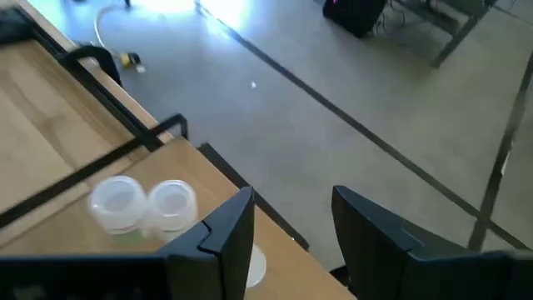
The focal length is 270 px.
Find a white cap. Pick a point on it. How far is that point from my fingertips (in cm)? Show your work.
Where the fingertips would meet: at (298, 195), depth ≈ 10.9 cm
White cap: at (117, 199), depth ≈ 17.6 cm
Forward = object depth - fingertip depth = 17.6 - 10.9 = 6.7 cm
Right of the fingertips ≈ -11.2 cm
Down from the fingertips ≈ 1.4 cm
Straight-line distance = sqrt(forward^2 + right^2 + down^2) = sqrt(6.7^2 + (-11.2)^2 + 1.4^2) = 13.1 cm
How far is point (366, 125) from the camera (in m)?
1.849
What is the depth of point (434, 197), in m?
1.627
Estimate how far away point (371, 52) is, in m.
2.390
